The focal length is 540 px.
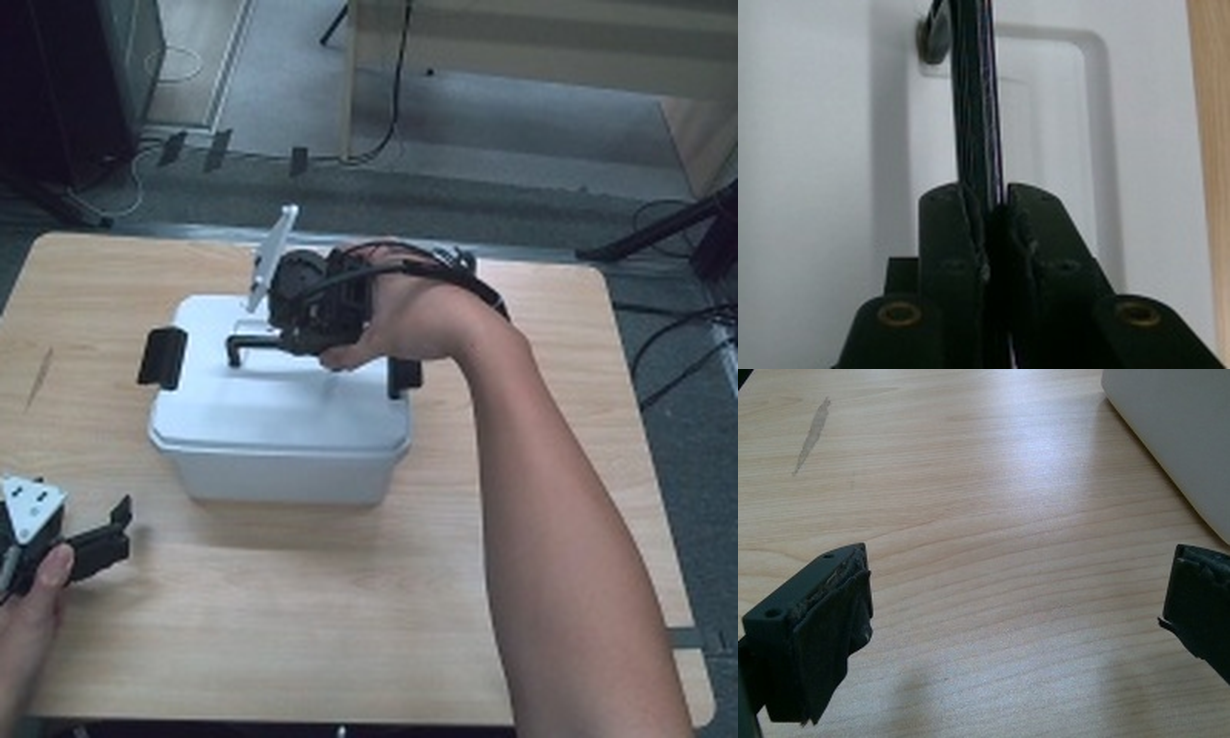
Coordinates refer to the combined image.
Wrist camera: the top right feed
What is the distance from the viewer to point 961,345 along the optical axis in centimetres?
7.8

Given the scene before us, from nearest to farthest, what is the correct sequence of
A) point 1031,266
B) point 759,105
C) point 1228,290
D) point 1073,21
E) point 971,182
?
point 1031,266 → point 971,182 → point 759,105 → point 1073,21 → point 1228,290

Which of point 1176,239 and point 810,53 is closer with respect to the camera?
point 810,53

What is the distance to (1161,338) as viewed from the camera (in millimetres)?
67

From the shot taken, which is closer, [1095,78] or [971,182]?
[971,182]

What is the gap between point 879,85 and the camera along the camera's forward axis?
0.164m

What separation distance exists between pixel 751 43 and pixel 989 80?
0.083 m

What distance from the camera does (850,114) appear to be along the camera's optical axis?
0.525 ft

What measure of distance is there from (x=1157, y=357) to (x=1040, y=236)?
2.9cm

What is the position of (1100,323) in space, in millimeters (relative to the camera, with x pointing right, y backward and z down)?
(15, -70, 18)

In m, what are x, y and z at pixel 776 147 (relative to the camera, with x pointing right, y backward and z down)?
(-0.060, -0.151, -0.011)

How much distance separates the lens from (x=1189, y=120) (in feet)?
0.622

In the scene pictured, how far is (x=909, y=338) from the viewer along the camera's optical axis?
0.065m

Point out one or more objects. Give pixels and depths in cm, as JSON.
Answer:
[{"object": "white lid", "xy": [741, 152], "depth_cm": 14.7}, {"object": "black carry handle", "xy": [974, 90], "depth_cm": 10.6}]

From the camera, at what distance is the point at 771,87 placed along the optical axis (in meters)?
0.152

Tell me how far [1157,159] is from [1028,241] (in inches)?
4.38

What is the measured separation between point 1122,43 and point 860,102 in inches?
3.51

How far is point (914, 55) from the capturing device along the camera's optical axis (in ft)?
0.551
